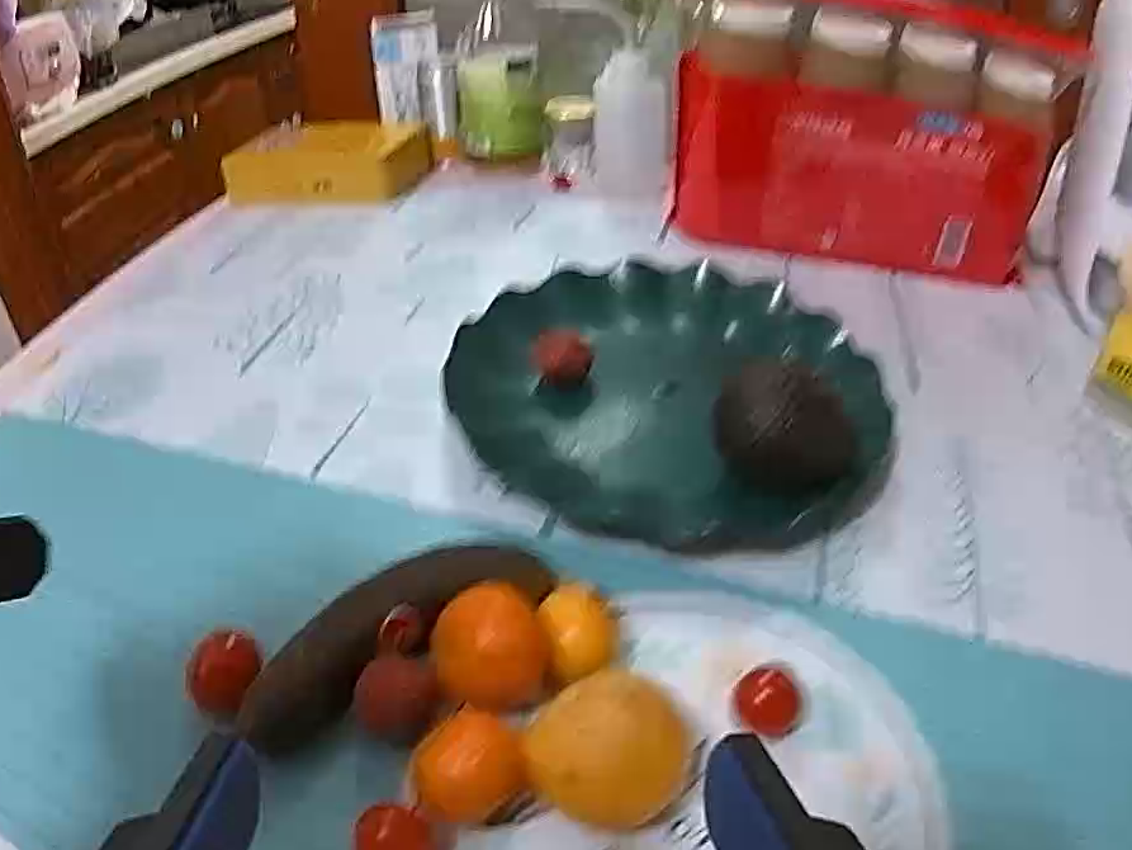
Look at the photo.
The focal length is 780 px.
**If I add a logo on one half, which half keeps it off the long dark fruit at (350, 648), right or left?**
right

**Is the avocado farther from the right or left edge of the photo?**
left

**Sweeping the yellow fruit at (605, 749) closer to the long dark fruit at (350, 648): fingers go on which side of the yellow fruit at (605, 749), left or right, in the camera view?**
right

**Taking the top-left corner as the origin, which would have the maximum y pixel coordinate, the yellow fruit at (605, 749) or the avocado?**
the yellow fruit

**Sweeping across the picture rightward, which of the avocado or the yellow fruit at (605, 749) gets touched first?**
the yellow fruit

